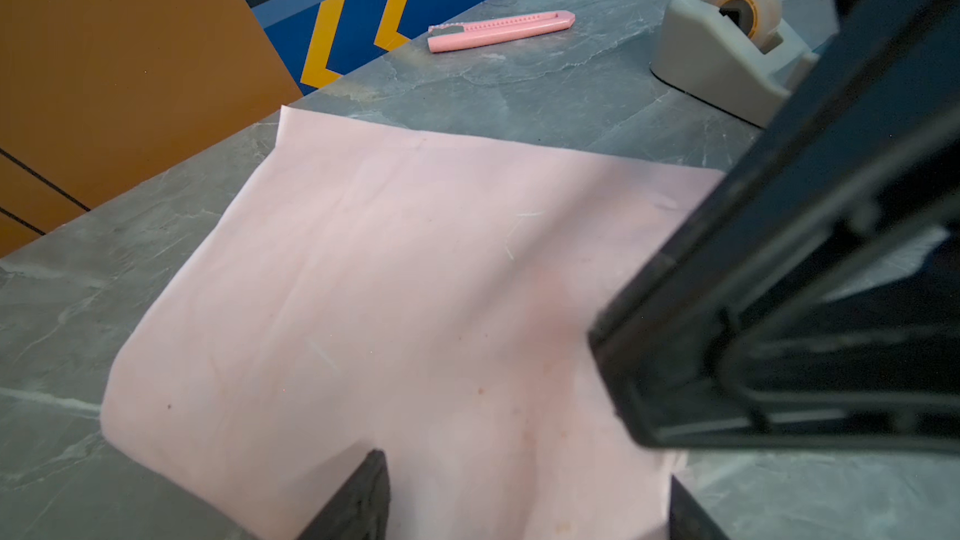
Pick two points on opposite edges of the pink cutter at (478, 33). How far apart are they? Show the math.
Physical size ≈ 14.0 cm
Opposite edges: (427, 40), (574, 21)
Apparent size = √((574 − 427)² + (40 − 21)²) = 148 px
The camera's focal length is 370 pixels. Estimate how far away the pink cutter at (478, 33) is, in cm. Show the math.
Distance from the camera = focal length × physical size ÷ apparent size = 370 × 14.0 ÷ 148 = 35.0 cm
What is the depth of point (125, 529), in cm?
17.4
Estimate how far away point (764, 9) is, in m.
0.241
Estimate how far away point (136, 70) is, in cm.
29.5
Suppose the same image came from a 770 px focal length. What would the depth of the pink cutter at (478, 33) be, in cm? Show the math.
Distance from the camera = focal length × physical size ÷ apparent size = 770 × 14.0 ÷ 148 = 72.8 cm
